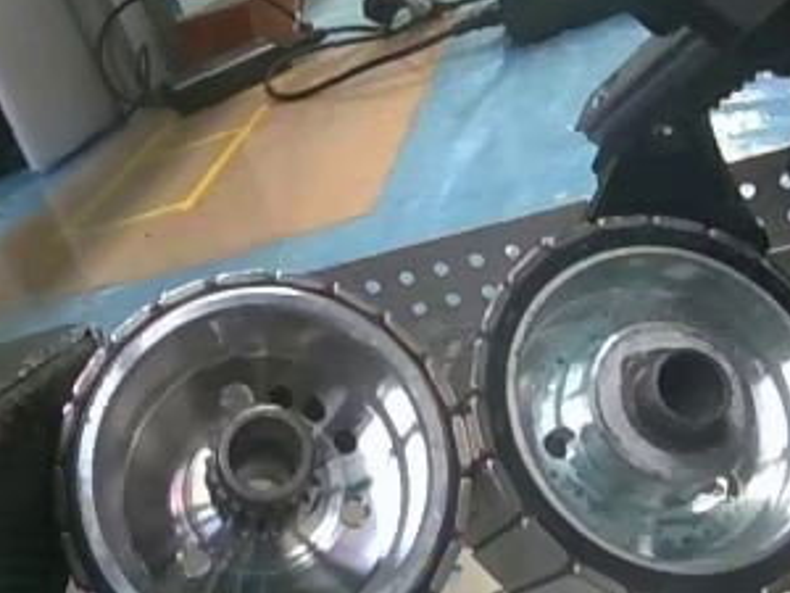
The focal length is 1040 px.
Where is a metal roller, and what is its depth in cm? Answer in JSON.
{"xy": [262, 488], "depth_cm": 8.9}
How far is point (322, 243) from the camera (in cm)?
51.8
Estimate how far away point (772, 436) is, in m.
0.09
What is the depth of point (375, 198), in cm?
55.3
